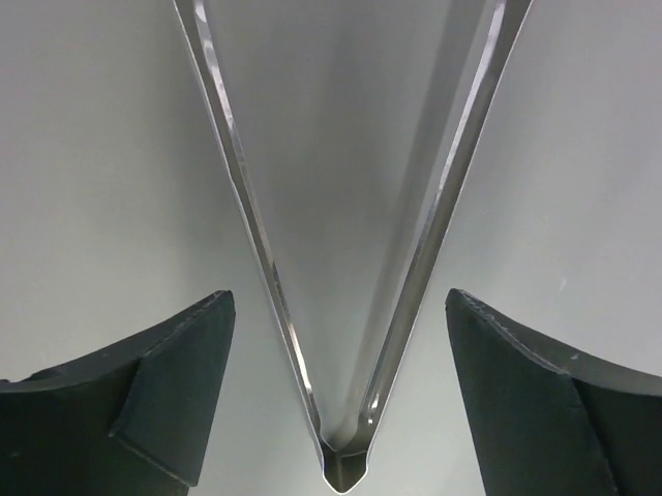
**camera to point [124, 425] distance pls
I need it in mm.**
76 mm

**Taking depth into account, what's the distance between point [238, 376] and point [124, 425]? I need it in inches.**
5.0 in

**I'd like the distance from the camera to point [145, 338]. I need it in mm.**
98 mm

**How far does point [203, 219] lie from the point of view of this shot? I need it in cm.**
16.9 cm

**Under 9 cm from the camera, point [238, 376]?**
No

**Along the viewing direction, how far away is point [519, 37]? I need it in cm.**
14.8 cm

